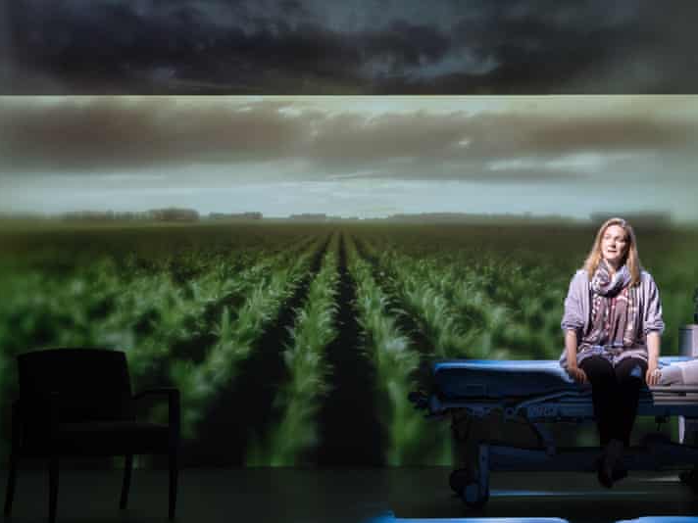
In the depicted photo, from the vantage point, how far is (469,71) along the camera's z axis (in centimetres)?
701

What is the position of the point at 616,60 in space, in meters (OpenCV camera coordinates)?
(1.70, -1.28, 6.97)

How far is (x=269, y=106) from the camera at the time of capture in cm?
702

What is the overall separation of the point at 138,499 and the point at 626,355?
257 cm

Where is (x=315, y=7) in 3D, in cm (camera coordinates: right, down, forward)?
(-22, -162, 701)

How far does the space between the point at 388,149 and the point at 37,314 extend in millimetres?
2443

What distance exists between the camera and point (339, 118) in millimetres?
7014

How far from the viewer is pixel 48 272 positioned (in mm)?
6970

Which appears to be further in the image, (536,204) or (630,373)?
(536,204)

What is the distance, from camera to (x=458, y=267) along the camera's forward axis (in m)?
6.96

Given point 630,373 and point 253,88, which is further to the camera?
point 253,88

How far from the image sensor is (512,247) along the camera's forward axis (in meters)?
6.95

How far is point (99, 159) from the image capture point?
7.03 metres

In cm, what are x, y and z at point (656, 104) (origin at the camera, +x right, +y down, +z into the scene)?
(195, -100, 693)

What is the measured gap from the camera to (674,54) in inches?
274

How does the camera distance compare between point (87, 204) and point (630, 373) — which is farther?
point (87, 204)

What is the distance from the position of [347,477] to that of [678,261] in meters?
2.50

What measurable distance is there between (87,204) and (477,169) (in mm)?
2493

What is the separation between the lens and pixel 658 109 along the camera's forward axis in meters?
6.93

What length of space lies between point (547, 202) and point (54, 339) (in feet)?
10.6

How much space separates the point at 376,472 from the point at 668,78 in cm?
309
